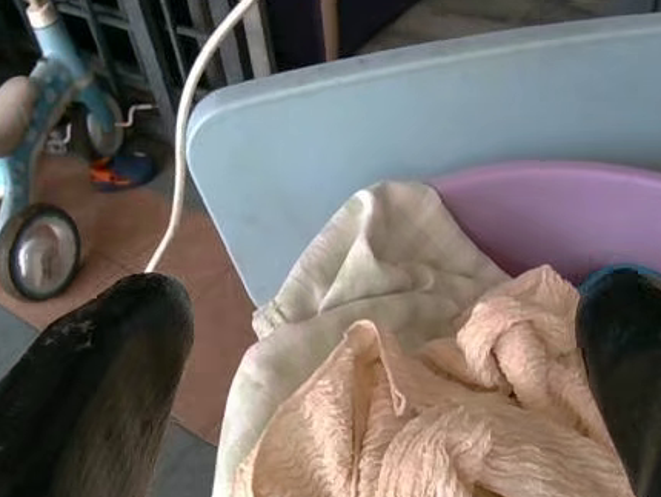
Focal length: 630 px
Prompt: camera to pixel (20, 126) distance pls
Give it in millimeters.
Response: roughly 1093 millimeters

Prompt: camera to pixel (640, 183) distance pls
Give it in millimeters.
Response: roughly 366 millimeters

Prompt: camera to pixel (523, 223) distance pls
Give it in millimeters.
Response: roughly 390 millimeters

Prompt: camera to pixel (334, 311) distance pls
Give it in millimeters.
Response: roughly 308 millimeters

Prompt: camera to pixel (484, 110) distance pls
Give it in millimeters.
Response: roughly 392 millimeters

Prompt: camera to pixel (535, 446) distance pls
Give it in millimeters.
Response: roughly 225 millimeters

